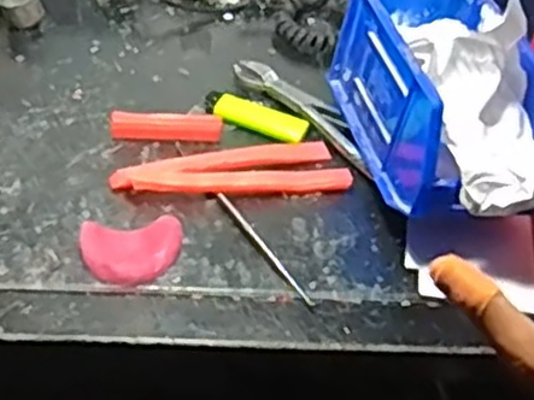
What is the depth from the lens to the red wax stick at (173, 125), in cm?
59.2
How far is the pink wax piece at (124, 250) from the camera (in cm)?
51.6
